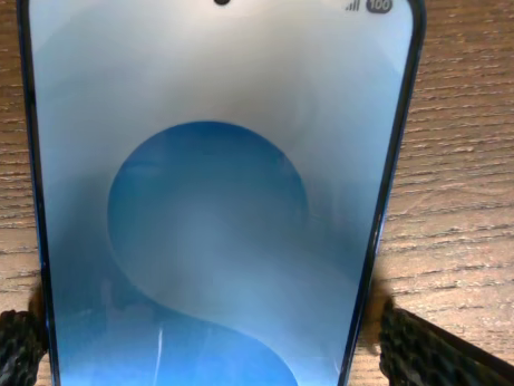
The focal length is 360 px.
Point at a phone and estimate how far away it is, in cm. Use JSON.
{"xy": [216, 106], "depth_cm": 7.7}
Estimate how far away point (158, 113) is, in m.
0.077
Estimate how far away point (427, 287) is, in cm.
9.3
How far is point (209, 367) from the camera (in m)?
0.095
